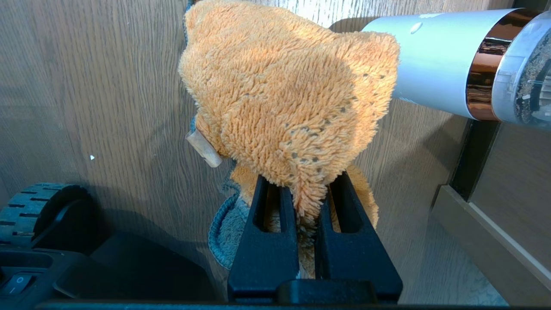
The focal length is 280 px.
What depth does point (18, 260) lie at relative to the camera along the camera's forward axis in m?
0.298

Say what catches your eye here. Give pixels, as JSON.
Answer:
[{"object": "cloth", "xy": [284, 99]}]

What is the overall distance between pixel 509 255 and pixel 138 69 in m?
0.548

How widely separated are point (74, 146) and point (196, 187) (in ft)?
0.660

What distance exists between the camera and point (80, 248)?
0.423m

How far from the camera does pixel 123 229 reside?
0.501 m

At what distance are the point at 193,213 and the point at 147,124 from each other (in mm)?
175

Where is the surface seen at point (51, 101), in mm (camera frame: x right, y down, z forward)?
(-329, -78, 403)

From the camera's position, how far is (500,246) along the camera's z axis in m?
0.341

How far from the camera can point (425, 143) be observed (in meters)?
0.445

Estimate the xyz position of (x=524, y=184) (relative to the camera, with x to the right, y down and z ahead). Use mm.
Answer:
(315, 38, 327)

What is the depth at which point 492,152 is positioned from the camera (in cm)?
37.8

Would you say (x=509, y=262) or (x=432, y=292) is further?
(x=432, y=292)

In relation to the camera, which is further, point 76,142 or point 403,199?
point 403,199

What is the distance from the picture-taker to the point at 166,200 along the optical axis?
18.76 inches

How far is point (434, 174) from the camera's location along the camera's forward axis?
47.1 centimetres

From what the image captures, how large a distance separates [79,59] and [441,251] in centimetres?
72.6

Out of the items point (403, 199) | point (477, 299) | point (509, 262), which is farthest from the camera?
point (477, 299)
